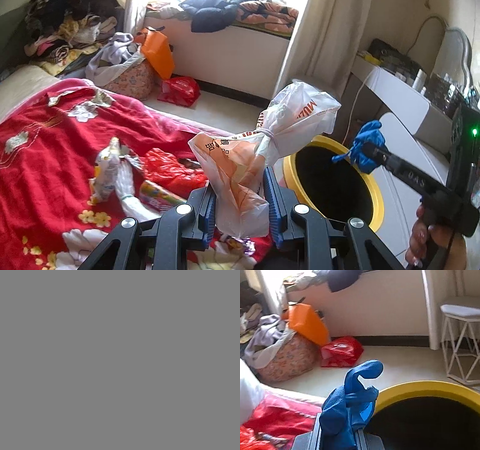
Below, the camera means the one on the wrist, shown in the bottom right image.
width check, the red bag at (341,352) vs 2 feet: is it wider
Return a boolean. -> False
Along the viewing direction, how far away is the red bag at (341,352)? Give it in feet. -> 5.1 feet
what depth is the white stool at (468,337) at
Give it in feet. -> 3.5 feet
